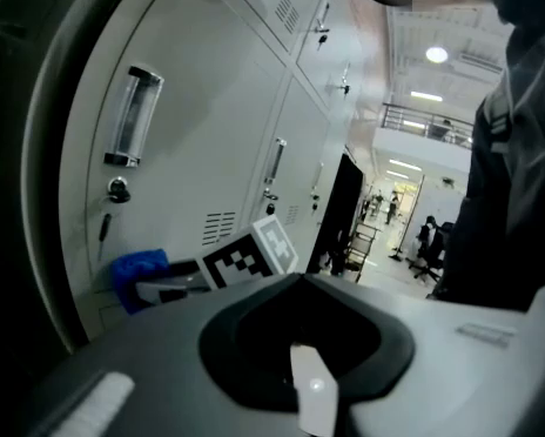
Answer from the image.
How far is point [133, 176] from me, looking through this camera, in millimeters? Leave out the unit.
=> 184
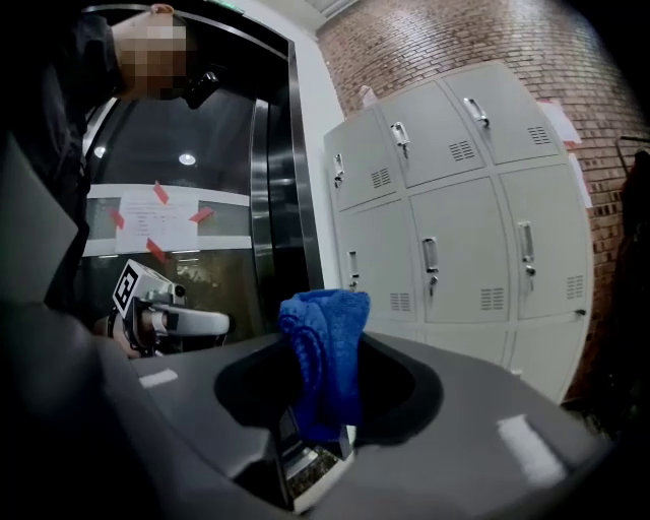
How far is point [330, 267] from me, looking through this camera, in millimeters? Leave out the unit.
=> 671
